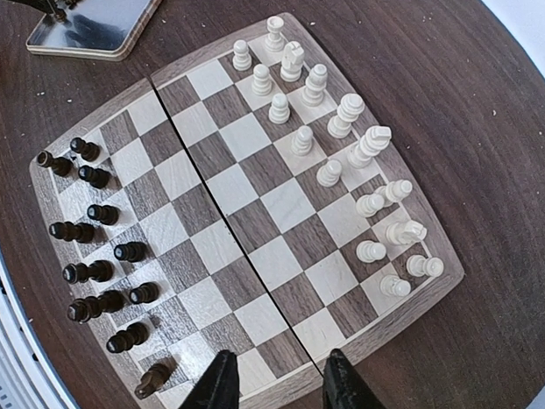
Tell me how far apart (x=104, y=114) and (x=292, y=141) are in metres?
0.162

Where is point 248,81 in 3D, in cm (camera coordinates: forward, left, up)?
(22.8, 2.0, 10.0)

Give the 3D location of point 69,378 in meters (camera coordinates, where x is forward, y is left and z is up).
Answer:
(0.208, 0.197, -0.169)

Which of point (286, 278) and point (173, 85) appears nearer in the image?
point (286, 278)

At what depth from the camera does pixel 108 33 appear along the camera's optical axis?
0.258m

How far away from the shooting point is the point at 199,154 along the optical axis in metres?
0.216

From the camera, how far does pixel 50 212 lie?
20.7cm

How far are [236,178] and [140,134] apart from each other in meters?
0.088

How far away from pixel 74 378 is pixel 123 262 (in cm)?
14.7

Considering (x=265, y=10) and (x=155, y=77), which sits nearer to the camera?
(x=155, y=77)

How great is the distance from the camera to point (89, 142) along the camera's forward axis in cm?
20.8

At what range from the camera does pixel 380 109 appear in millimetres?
254

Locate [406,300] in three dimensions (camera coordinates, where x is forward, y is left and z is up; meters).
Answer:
(0.204, -0.102, -0.074)

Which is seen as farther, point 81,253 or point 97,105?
point 97,105

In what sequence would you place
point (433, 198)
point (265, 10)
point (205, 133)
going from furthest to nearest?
1. point (265, 10)
2. point (433, 198)
3. point (205, 133)

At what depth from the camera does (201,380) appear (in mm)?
72

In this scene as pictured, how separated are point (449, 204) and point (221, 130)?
8.30 inches

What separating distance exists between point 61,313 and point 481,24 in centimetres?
59.7

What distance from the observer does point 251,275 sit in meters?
0.204

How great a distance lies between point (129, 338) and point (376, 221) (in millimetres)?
195

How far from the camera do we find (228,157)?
0.710 ft

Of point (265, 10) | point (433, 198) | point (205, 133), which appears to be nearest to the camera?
point (205, 133)

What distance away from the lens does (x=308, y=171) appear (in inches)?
8.54
